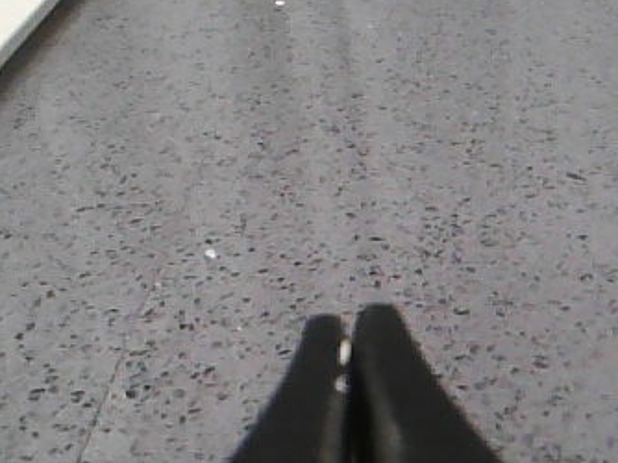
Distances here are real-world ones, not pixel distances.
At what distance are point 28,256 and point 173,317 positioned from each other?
0.177 feet

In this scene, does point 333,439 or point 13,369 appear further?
point 13,369

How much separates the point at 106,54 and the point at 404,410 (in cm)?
32.2

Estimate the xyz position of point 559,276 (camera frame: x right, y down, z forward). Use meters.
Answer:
(0.067, 0.012, 0.241)

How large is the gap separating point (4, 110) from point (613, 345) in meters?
0.237

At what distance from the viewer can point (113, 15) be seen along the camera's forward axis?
16.57 inches

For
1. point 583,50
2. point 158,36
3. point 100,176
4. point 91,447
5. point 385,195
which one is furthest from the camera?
point 158,36

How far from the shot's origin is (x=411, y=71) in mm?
352

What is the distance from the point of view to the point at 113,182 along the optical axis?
0.296m

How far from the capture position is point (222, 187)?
0.946 ft

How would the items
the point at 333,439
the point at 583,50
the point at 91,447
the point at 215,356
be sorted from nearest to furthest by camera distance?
the point at 333,439, the point at 91,447, the point at 215,356, the point at 583,50

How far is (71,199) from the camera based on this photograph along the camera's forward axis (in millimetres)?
289

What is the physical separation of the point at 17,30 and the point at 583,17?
24.3 cm

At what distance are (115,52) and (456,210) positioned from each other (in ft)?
0.605

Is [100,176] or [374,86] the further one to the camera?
[374,86]

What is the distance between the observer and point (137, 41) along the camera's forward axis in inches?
15.49

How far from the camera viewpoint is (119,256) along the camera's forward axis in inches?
10.29

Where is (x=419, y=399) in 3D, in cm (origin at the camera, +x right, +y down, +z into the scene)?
(1.1, 1.6, 9.2)

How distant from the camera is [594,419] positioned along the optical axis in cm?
20.0

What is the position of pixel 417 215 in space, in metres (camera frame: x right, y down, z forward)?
(0.032, -0.005, 0.268)

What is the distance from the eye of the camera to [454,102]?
32.9 cm

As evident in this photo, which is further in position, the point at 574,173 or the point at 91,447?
the point at 574,173
